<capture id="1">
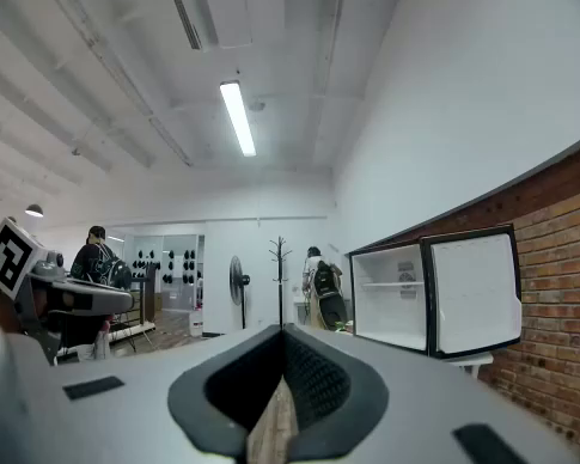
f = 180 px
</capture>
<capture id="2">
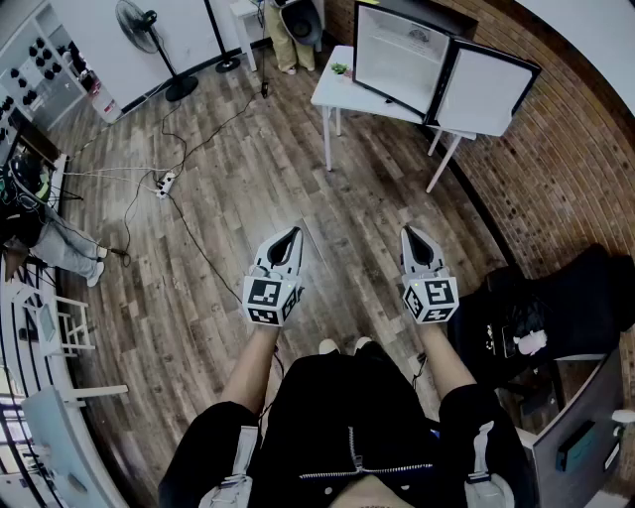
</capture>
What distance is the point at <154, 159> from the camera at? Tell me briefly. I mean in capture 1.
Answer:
Maybe 309 centimeters.
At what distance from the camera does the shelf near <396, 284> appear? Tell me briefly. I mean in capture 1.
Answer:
Roughly 85 centimeters.
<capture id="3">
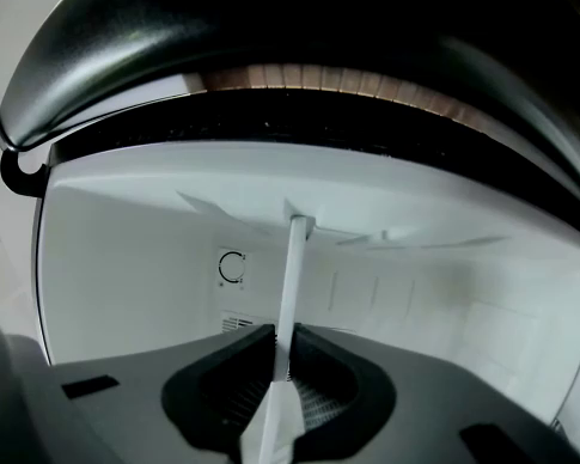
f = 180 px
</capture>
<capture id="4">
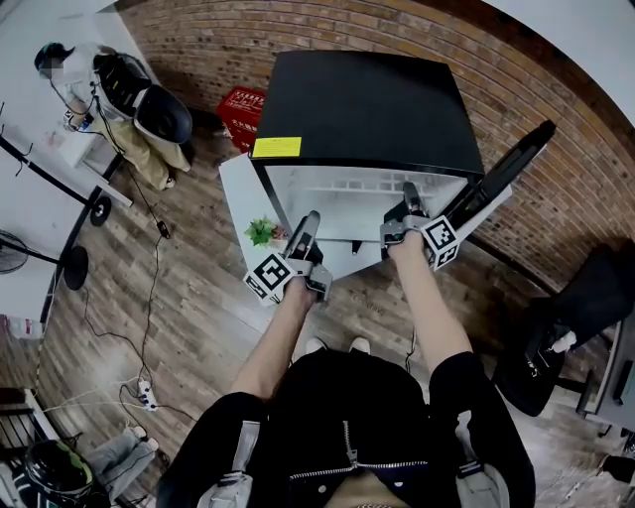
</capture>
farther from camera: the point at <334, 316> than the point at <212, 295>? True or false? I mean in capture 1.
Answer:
false
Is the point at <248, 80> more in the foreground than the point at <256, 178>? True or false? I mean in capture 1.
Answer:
true
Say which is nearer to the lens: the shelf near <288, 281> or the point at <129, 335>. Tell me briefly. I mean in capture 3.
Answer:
The shelf near <288, 281> is nearer.
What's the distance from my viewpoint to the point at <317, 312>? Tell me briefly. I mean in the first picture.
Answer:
Roughly 218 centimeters from the viewpoint.
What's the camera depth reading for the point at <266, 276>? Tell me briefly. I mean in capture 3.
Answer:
I'd estimate 24 centimeters.
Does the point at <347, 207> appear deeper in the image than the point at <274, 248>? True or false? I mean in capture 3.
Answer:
false
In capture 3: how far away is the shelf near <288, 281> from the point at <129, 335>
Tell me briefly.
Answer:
Just about 38 centimeters.
